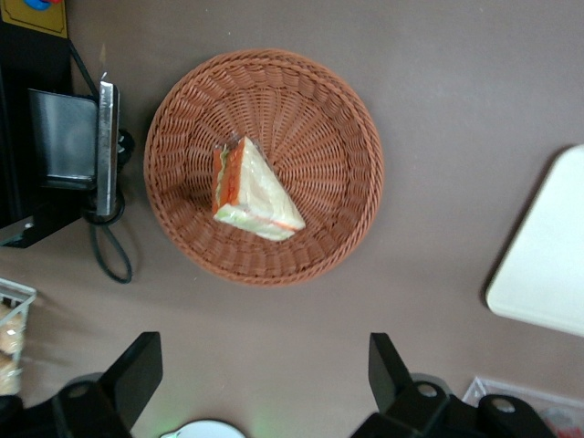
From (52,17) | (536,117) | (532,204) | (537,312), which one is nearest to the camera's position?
(52,17)

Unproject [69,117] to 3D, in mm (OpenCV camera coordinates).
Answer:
(-256, -122, 401)

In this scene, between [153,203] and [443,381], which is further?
[443,381]

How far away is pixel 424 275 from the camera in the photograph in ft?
1.755

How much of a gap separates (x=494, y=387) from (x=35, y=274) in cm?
77.4

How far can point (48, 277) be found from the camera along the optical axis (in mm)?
545

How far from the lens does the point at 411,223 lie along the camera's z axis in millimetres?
507

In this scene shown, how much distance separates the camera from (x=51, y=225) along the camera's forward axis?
0.429 metres

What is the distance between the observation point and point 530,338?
1.874 ft

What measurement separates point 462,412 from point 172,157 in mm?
427

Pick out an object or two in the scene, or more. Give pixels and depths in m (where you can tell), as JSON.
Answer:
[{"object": "cable", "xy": [110, 260]}, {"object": "round reddish-brown wicker basket", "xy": [338, 147], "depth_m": 0.457}, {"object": "cream tray", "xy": [547, 265], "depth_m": 0.521}, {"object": "sandwich", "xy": [251, 193], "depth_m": 0.382}]

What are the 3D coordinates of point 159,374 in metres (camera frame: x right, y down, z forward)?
(-0.056, 0.063, 0.146)

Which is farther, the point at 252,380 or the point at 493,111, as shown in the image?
the point at 252,380

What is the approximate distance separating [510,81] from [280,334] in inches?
18.97

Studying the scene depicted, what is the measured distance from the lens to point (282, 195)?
43.3 cm

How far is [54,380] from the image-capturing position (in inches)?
24.15

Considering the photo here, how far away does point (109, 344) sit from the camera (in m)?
0.586

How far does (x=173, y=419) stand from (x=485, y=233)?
61.7cm
